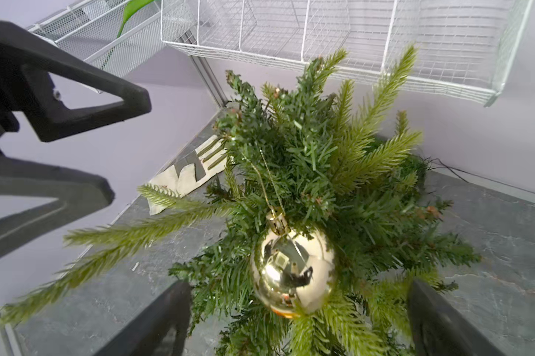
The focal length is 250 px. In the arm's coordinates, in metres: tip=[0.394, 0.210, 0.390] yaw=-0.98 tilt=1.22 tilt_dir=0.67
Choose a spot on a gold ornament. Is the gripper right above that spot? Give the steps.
Gold ornament: pixel (293, 259)
Where the gripper would land: (329, 337)
Error right in the picture ≈ -0.011 m
Error up in the picture ≈ 0.029 m
Picture right, in the arm's axes = (cos(yaw), sin(yaw)) = (cos(-0.98), sin(-0.98)) = (0.557, -0.830)
Picture up, in the arm's axes = (-sin(yaw), cos(yaw)) = (0.830, 0.557)
Move = error right · picture right + error up · picture up = -0.011 · (0.557, -0.830) + 0.029 · (0.830, 0.557) = (0.018, 0.025) m
New position = tip + move = (0.394, 0.210) + (0.018, 0.025) = (0.412, 0.235) m
Length of the move = √(0.018² + 0.025²) = 0.031 m
Lined up (within 0.02 m)? 0.031 ≥ 0.02, so no
